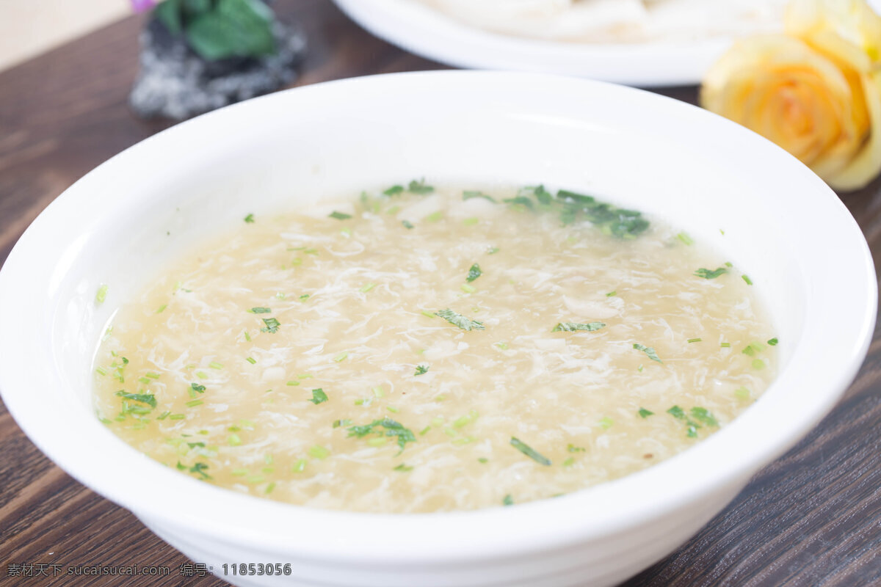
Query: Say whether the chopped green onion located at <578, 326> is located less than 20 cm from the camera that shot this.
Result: No.
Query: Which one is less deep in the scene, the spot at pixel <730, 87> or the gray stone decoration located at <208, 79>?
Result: The spot at pixel <730, 87>.
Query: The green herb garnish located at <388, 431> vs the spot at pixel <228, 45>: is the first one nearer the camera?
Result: Yes.
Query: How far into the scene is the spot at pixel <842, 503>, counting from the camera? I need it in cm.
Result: 33.8 cm.
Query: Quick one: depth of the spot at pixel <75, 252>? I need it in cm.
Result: 34.4 cm.
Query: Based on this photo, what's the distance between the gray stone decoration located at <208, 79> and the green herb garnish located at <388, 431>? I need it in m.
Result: 0.248 m.
